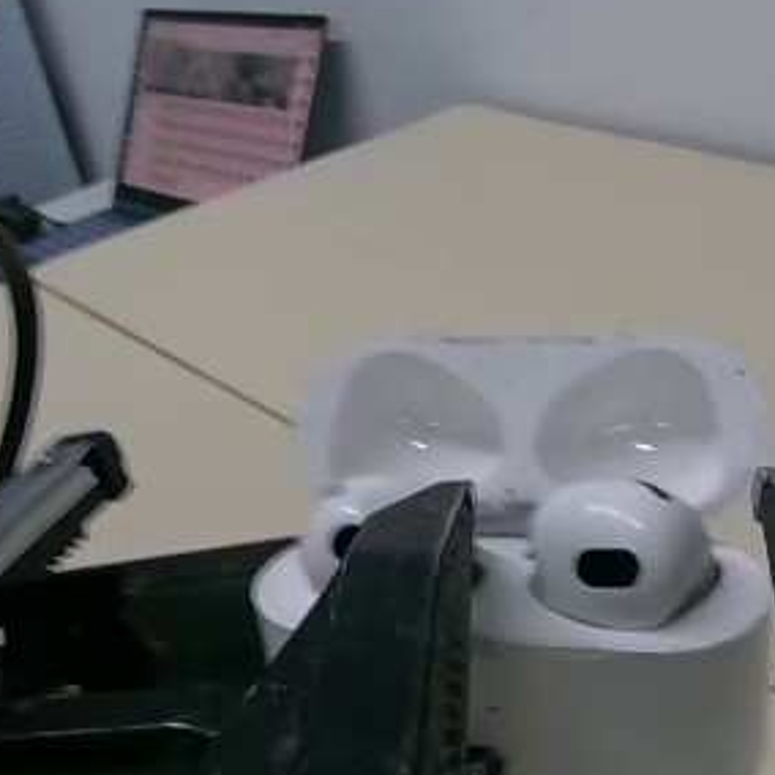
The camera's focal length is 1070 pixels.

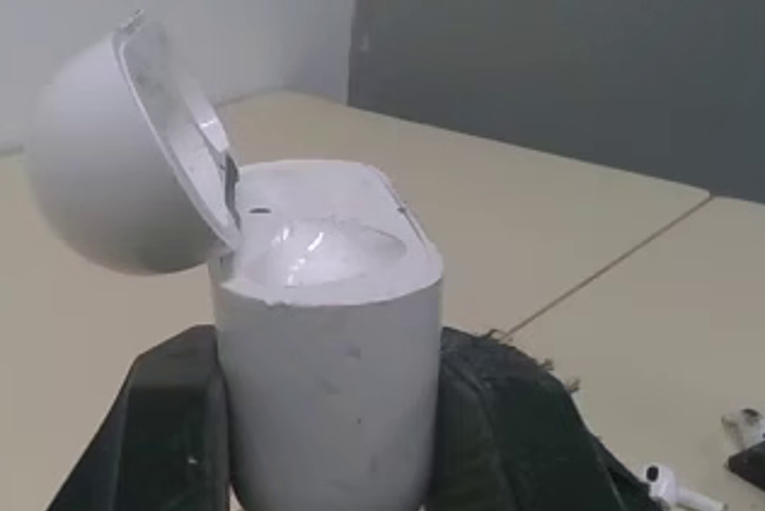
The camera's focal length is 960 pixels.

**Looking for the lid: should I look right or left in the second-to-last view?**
Right.

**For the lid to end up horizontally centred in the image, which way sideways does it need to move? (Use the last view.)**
Right.

